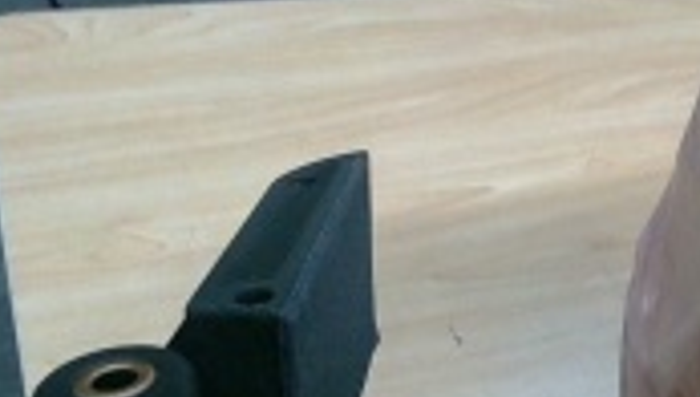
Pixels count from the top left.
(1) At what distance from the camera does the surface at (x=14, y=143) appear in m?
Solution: 0.465 m
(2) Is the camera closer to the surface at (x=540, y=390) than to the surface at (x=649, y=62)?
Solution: yes
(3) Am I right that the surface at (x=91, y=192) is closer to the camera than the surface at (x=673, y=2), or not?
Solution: yes
